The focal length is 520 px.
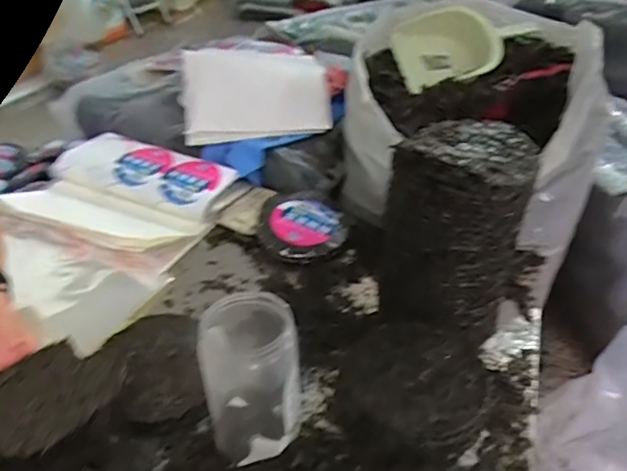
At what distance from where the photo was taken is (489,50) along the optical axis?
49.61 inches

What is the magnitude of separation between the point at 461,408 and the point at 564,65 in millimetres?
810

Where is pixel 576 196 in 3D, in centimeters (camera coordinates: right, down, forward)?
(53.8, -8.0, 107.3)

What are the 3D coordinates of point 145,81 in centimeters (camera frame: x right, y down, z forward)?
(-49.6, -45.5, 154.7)

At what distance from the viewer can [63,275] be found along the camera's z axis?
40.67 inches

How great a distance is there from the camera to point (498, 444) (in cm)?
75.0

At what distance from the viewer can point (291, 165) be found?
1.204 metres

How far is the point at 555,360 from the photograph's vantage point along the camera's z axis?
1697mm

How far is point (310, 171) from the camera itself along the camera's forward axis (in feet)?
3.971

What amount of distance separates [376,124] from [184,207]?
465 mm

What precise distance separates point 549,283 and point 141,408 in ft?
2.975

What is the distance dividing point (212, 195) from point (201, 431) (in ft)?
1.858

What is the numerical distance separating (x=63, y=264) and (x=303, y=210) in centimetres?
50.9

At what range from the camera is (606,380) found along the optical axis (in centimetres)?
126.0

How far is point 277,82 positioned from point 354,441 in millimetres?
1087

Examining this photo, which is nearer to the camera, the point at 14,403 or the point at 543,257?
the point at 14,403

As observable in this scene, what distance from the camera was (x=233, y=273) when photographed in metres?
1.064

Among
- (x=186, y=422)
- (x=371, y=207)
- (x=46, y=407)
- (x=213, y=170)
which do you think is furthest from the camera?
(x=213, y=170)

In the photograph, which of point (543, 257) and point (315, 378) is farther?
point (543, 257)

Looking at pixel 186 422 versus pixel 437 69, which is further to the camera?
pixel 437 69

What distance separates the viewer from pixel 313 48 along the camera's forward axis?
1.862 metres

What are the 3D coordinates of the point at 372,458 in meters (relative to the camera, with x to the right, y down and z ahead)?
(0.076, 0.286, 0.672)

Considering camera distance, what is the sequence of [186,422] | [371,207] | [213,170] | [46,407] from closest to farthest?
[46,407], [186,422], [371,207], [213,170]
